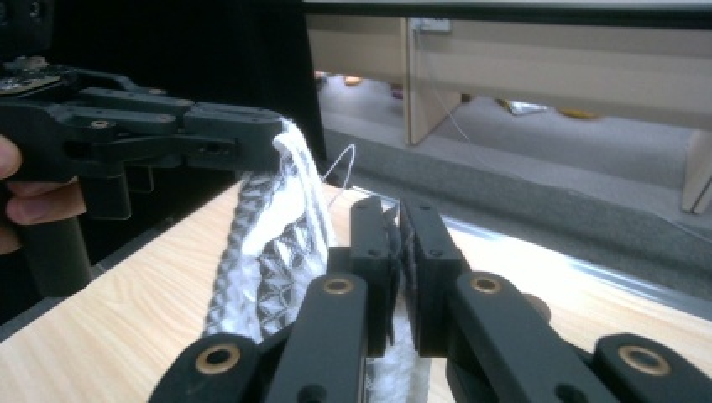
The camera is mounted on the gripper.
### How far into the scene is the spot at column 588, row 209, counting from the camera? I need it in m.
about 1.385 m

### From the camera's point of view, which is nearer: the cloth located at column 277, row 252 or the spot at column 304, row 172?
the cloth located at column 277, row 252

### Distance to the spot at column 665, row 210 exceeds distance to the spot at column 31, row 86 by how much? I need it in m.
about 1.189 m

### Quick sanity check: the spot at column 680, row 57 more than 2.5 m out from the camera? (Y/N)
N

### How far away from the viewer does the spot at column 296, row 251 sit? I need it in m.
about 0.099 m

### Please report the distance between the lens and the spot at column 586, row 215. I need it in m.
about 1.361 m

